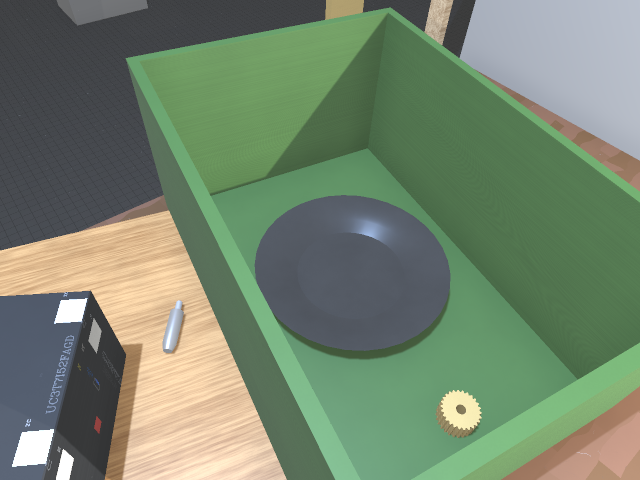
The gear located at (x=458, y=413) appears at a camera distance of 360 millimetres.
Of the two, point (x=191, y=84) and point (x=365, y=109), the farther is point (x=365, y=109).
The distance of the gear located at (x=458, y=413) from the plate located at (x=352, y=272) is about 159 millimetres.
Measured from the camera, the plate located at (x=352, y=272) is 460 millimetres away.
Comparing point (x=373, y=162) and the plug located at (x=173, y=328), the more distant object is point (x=373, y=162).
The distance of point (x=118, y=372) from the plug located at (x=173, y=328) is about 54 millimetres.
